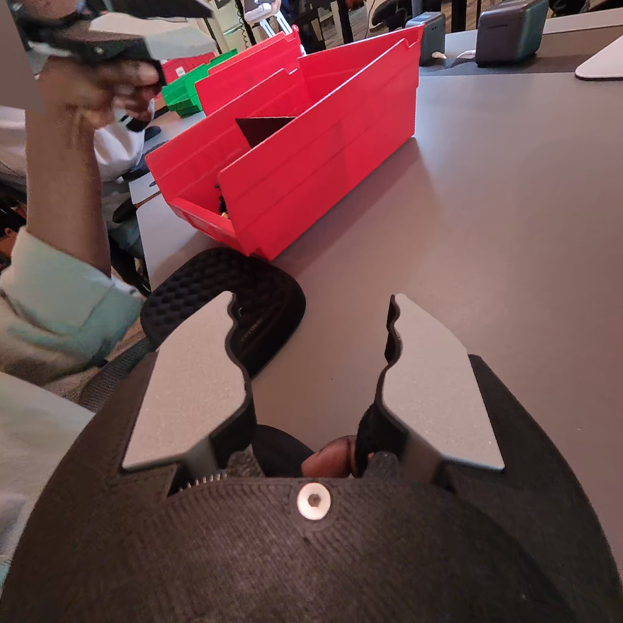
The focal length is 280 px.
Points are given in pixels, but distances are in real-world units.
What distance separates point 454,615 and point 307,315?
20.1 centimetres

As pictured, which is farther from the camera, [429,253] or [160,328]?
[160,328]

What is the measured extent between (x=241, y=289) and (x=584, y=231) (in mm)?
266

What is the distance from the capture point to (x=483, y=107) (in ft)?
1.14

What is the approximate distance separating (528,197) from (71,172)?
438 millimetres

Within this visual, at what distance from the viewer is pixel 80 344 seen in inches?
12.21

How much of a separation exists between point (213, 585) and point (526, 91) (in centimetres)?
51.0

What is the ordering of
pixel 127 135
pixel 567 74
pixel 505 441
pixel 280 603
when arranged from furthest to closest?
pixel 127 135, pixel 567 74, pixel 505 441, pixel 280 603

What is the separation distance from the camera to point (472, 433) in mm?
66

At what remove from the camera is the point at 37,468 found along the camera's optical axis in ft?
0.68

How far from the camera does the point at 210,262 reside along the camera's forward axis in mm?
301

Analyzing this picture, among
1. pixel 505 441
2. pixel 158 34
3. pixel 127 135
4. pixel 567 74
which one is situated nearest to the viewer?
pixel 505 441

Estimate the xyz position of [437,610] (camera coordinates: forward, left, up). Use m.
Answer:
(0.039, -0.018, -0.042)

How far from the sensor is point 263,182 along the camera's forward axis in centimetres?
24.0

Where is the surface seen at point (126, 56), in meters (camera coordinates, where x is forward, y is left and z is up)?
(0.229, 0.152, 0.211)

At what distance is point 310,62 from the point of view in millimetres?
403

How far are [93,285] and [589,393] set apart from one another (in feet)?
1.39

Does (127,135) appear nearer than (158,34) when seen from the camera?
No

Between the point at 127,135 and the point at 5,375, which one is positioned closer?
the point at 5,375

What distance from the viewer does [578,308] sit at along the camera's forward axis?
163 mm

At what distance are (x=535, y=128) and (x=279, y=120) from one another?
0.908 ft

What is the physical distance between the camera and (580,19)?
40.8 centimetres

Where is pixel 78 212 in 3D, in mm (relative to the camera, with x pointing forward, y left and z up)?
(299, 250, 107)
